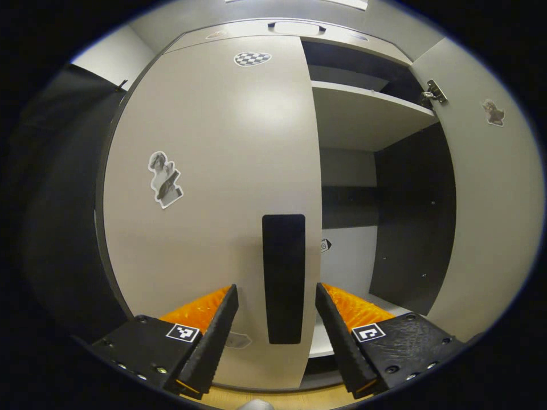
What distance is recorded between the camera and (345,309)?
90 mm

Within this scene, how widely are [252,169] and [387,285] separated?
460mm

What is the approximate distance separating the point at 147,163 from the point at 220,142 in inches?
3.28

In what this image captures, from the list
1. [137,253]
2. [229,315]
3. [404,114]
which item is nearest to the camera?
[229,315]

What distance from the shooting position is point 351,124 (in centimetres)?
29.5

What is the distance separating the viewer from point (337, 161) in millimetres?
458

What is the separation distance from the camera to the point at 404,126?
252mm

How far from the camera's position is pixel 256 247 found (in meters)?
0.158

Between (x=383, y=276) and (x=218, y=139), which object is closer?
(x=218, y=139)

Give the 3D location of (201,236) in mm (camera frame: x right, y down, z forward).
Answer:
(-66, 32, 156)

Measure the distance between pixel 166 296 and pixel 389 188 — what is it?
0.498 metres

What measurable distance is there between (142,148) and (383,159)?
50.0 centimetres

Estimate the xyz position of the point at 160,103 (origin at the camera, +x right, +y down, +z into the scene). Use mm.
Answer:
(-139, -140, 157)

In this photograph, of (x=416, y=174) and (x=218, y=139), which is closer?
(x=218, y=139)

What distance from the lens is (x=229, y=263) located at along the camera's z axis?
157 mm

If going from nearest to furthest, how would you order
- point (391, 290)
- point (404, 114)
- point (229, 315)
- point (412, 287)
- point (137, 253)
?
point (229, 315) → point (137, 253) → point (404, 114) → point (412, 287) → point (391, 290)

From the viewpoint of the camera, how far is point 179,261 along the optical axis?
0.154m

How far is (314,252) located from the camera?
15.8 centimetres

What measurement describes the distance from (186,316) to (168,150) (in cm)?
16.6

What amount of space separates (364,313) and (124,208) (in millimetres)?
239

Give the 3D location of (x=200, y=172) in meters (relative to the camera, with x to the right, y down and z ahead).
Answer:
(-0.067, -0.034, 0.157)

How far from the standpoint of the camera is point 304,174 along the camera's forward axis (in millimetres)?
161
